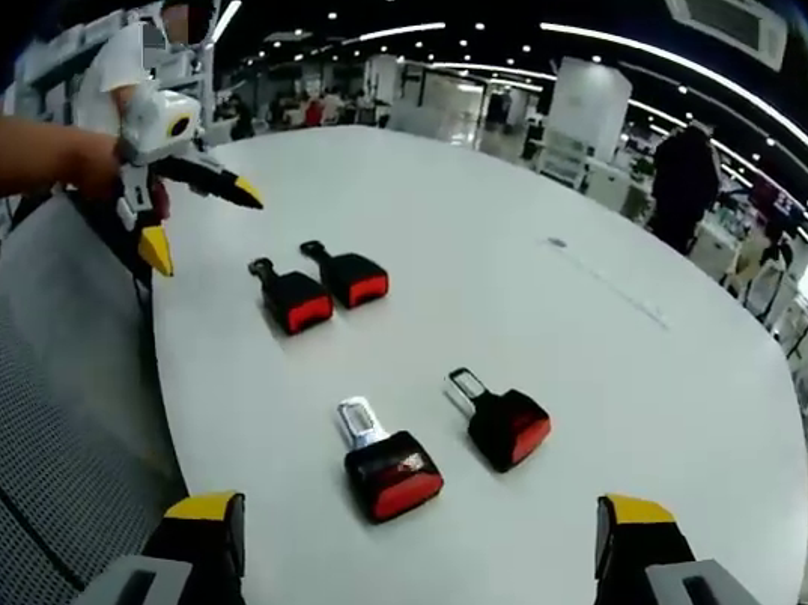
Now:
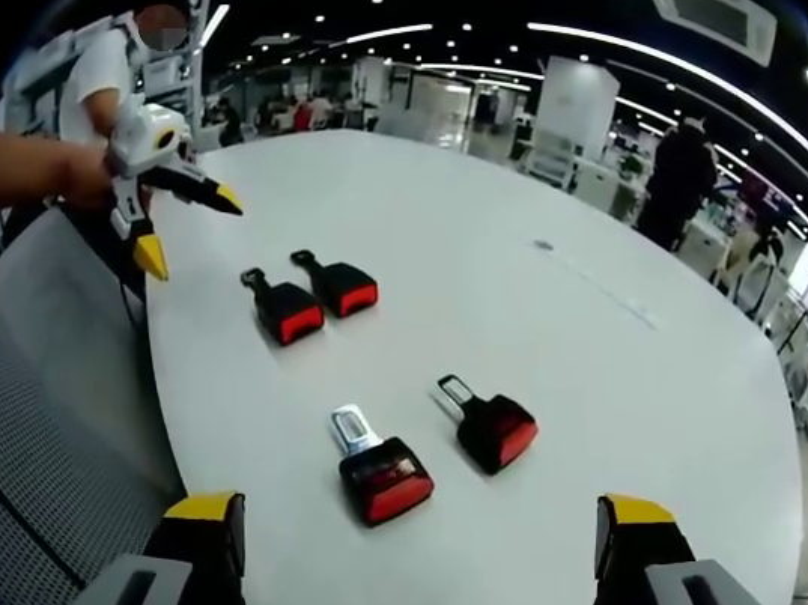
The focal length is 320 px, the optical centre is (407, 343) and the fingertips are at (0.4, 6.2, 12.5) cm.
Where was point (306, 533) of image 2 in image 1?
[308, 529]
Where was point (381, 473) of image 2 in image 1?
[388, 468]
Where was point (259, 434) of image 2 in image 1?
[263, 425]
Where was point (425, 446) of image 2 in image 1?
[434, 441]
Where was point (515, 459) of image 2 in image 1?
[527, 457]
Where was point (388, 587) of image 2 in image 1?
[392, 587]
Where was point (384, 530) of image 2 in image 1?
[390, 527]
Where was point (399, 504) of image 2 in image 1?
[406, 501]
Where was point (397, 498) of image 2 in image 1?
[405, 495]
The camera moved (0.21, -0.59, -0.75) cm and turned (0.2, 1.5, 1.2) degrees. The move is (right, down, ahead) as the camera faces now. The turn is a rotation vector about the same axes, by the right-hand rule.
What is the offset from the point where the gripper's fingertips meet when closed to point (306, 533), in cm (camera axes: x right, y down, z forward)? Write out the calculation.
Match in image 1: (308, 529)
Lens distortion: too large to triangulate
Depth by eye: about 17.7 cm
Right of the camera: about -6.7 cm
Down from the camera: about 12.6 cm
From the fingertips = (right, down, depth) - fingertips = (-6.7, 12.6, 17.7) - (0.4, 6.2, 12.5) = (-7.1, 6.4, 5.2) cm
If I closed now, would that point be between the fingertips? no
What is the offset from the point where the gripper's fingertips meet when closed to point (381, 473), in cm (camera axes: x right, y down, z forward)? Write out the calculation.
Match in image 1: (388, 468)
Lens distortion: small
With the camera's turn undone = (388, 468) rotated by (-0.2, -1.5, -1.2) degrees = (382, 470)
Parallax in y = 470 - 473 = -3 px, too small to triangulate
Depth by eye: about 19.1 cm
Right of the camera: about -1.7 cm
Down from the camera: about 8.3 cm
From the fingertips = (right, down, depth) - fingertips = (-1.7, 8.3, 19.1) - (0.4, 6.2, 12.5) = (-2.1, 2.1, 6.6) cm
If I closed now, would that point be between the fingertips? no
